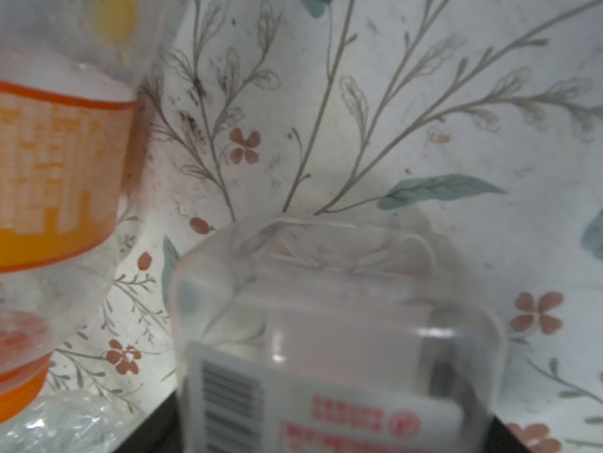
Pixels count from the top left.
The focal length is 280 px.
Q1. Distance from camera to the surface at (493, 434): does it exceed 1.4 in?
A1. Yes

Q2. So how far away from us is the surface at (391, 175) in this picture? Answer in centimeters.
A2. About 8.2 cm

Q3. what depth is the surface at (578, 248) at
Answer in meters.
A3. About 0.071 m

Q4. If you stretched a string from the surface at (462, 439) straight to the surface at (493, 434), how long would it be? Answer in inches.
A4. About 0.3 in

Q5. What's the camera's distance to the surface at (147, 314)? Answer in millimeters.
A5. About 124 mm

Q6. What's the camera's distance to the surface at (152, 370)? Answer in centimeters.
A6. About 13.1 cm

